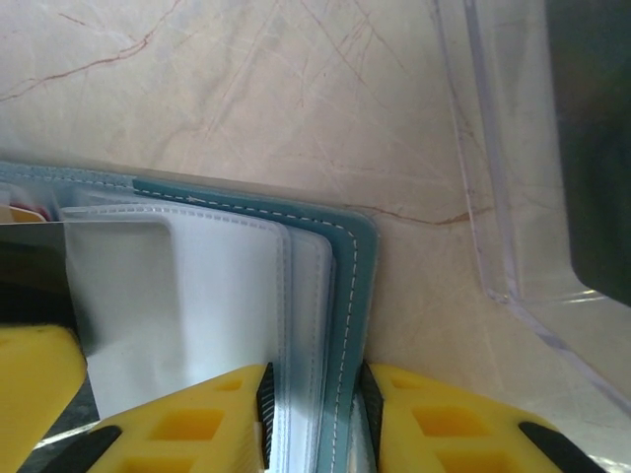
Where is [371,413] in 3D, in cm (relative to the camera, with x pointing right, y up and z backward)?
(1.2, -3.6, -7.8)

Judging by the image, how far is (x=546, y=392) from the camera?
0.079m

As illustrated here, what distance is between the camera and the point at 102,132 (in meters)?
0.090

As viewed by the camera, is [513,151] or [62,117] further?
[62,117]

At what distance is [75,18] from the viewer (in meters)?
0.082

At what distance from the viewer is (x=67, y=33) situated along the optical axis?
0.084 m

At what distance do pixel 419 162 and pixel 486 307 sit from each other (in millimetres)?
32

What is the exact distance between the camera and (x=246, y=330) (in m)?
0.092

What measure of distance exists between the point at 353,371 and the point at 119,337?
6.4 centimetres

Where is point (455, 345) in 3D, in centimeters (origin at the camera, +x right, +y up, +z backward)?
(3.0, -2.3, -8.1)

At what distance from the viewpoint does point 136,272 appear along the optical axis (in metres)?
0.097

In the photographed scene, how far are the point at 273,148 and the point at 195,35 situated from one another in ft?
0.086

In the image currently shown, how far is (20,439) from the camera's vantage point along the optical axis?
0.077 meters

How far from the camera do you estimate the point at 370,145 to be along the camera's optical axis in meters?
0.072

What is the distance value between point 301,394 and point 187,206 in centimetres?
5.2

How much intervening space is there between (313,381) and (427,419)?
0.095 feet

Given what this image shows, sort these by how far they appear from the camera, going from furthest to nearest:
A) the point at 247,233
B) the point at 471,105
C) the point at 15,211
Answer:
the point at 15,211 → the point at 247,233 → the point at 471,105

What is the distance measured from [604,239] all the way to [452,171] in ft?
0.090

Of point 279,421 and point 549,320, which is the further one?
point 279,421

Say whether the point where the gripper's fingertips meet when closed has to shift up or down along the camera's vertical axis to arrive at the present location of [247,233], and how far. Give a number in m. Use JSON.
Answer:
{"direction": "up", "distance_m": 0.036}

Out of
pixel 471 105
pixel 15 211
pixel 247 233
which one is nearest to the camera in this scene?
pixel 471 105

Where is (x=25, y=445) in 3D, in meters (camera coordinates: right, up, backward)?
(-0.059, -0.043, -0.079)

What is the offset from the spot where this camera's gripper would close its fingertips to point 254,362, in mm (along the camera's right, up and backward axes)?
(-15, 5, -1)

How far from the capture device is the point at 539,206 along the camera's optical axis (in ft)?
0.213

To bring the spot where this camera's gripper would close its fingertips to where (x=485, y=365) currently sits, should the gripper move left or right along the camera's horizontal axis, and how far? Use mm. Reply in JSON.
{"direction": "right", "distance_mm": 35}

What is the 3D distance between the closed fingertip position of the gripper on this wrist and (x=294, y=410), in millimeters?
10

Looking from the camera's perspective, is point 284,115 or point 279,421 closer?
point 284,115
